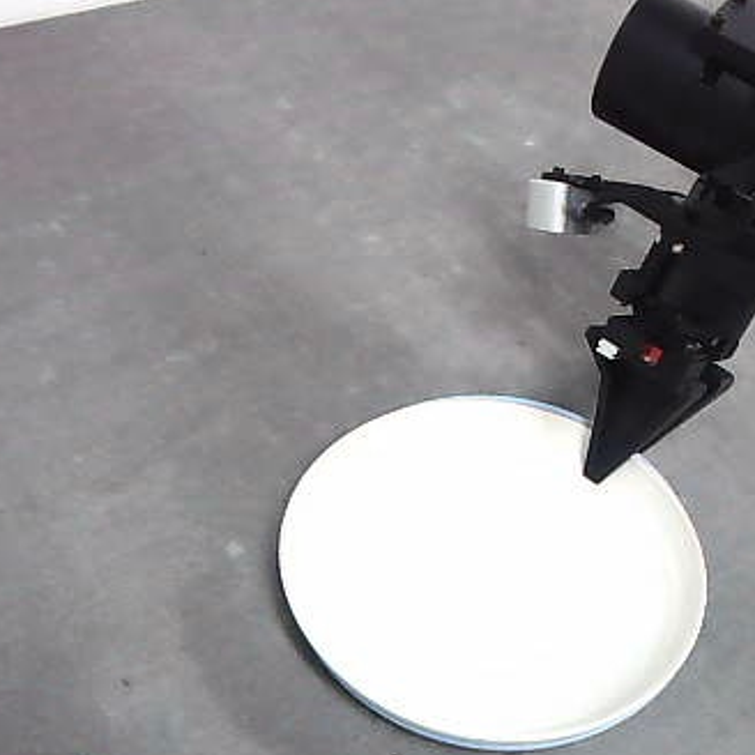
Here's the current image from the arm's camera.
Looking at the picture, what's the actual width of the white plate? Use cm. -> roughly 20.3 centimeters
What's the camera's distance to the white plate? Use cm. -> roughly 51.2 centimeters
